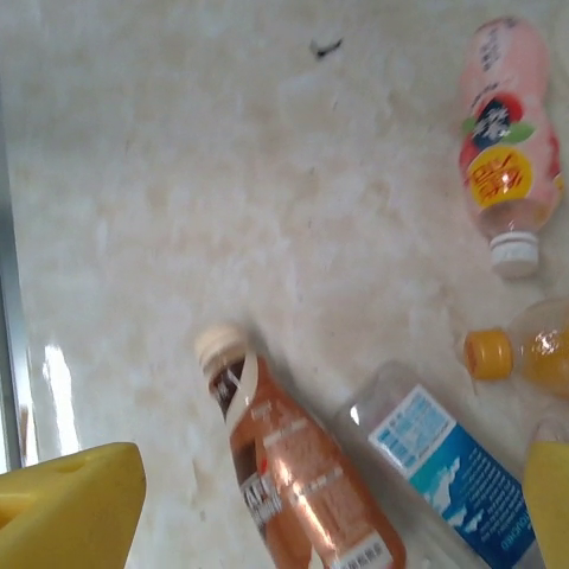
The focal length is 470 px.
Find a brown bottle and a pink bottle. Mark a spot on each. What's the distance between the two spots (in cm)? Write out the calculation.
Brown bottle: at (298, 475), depth: about 22.5 cm
Pink bottle: at (504, 142), depth: about 31.2 cm
Offset in the image plane: about 23.0 cm
Depth offset = 31.2 - 22.5 = 8.7 cm
Straight-line distance = sqrt(offset in the image plane^2 + depth offset^2) = sqrt(23.0^2 + 8.7^2) = 24.6 cm
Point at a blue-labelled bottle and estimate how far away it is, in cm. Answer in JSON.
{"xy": [451, 475], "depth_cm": 22.9}
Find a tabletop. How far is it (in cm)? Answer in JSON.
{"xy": [167, 178], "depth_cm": 34.7}
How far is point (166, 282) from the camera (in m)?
0.32
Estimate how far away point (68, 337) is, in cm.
29.5
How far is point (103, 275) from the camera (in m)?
0.31
